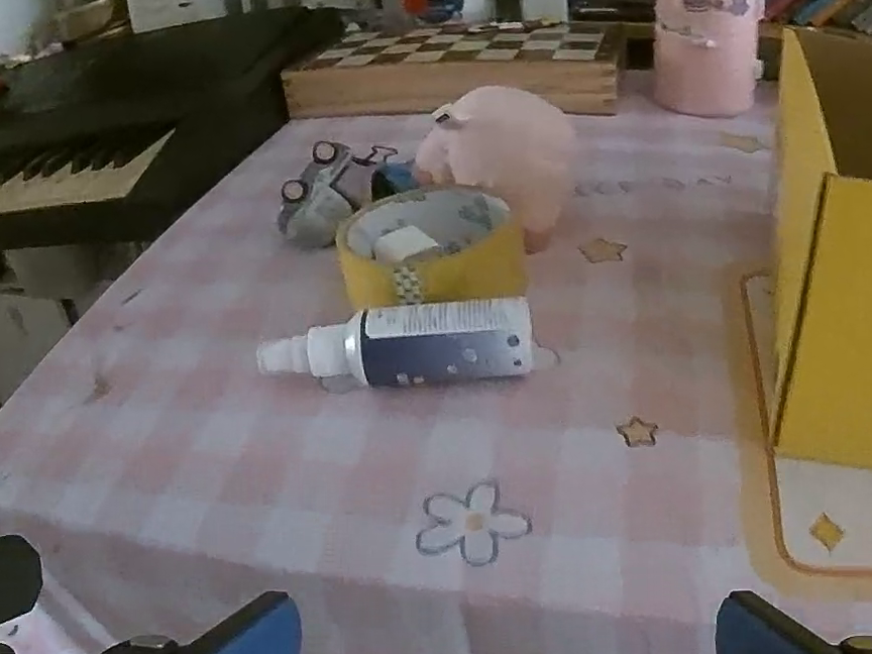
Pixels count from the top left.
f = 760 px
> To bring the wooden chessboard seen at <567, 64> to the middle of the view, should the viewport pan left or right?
right
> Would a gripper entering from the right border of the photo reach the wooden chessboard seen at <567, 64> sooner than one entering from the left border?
yes
